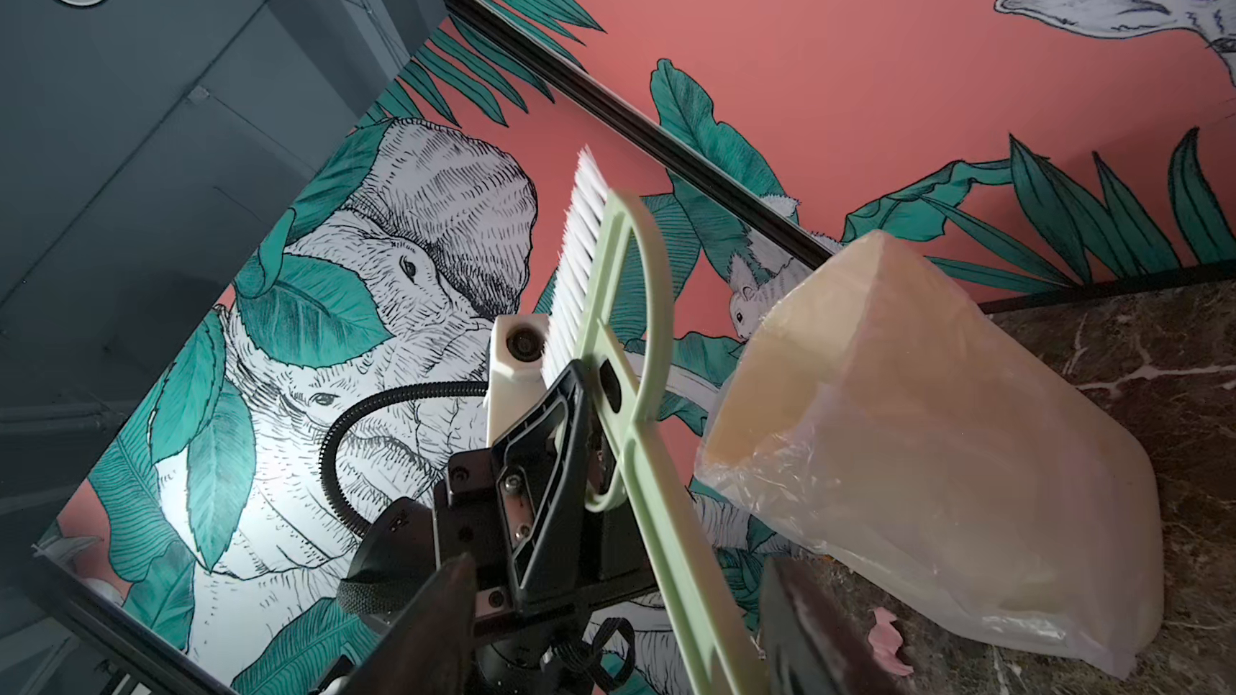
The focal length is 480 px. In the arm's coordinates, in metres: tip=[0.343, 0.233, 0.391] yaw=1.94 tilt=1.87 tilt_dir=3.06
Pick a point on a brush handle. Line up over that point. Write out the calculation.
Brush handle: at (728, 675)
Spot straight below the gripper: (695, 646)
Offset right in the picture ≈ 0.002 m
Offset up in the picture ≈ -0.008 m
Picture right, in the arm's axes = (cos(yaw), sin(yaw)) = (cos(1.94), sin(1.94)) = (-0.361, 0.933)
Picture up, in the arm's axes = (-sin(yaw), cos(yaw)) = (-0.933, -0.361)
Move = offset right × picture right + offset up × picture up = 0.002 × (-0.361, 0.933) + (-0.008) × (-0.933, -0.361) = (0.007, 0.005) m
Goal = tip + move = (0.343, 0.233) + (0.007, 0.005) = (0.350, 0.238) m
Length of the move = √(0.007² + 0.005²) = 0.009 m
Lined up to begin with (within 0.02 m)? 0.009 < 0.02, so yes
